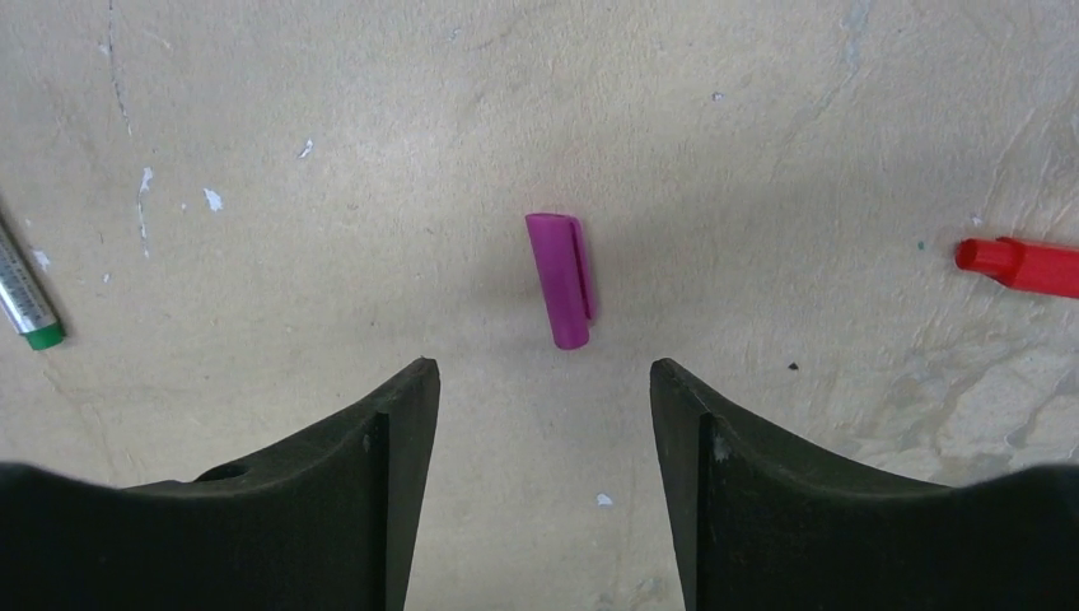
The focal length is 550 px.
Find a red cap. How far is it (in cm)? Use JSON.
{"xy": [1018, 266], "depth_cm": 14.1}
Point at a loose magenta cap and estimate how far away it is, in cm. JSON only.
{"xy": [561, 280], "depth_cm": 16.3}
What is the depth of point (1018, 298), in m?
0.16
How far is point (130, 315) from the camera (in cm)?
18.9
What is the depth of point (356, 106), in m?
0.15
